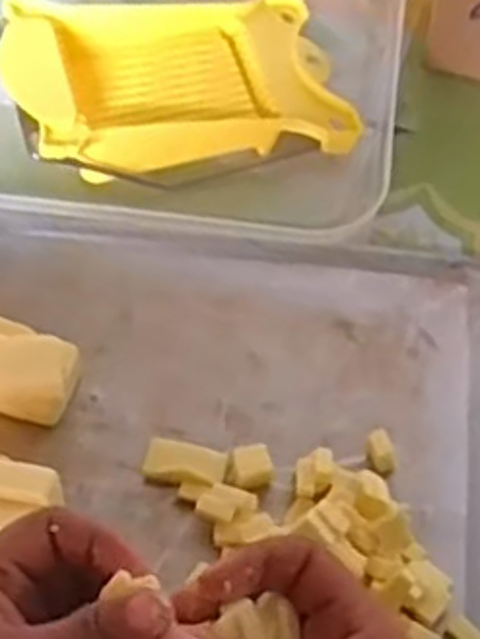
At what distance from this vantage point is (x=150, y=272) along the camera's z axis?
61.5cm

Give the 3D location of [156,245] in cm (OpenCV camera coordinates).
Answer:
(-4.7, -4.1, 62.6)

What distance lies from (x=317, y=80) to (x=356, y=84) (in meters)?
0.04

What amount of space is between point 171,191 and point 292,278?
90 mm

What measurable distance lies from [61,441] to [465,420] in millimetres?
206

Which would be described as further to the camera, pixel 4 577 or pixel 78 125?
pixel 78 125

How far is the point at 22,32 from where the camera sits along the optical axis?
2.111 feet

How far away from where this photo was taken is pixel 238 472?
54.0 centimetres

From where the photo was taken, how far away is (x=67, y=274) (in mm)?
609

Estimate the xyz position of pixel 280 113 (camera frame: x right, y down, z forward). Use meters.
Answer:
(0.023, -0.119, 0.660)

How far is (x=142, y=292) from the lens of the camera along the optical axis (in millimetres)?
608

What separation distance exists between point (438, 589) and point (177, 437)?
14.9 cm

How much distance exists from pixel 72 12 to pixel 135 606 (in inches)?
17.38

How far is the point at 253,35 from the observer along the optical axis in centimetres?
69.9

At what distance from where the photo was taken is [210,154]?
2.148ft

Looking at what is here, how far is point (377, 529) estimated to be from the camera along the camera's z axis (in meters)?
0.51

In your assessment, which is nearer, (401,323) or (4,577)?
(4,577)

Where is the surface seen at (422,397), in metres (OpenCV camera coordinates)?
(0.094, 0.041, 0.579)

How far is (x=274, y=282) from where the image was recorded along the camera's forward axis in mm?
618

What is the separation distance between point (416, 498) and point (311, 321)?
114 millimetres
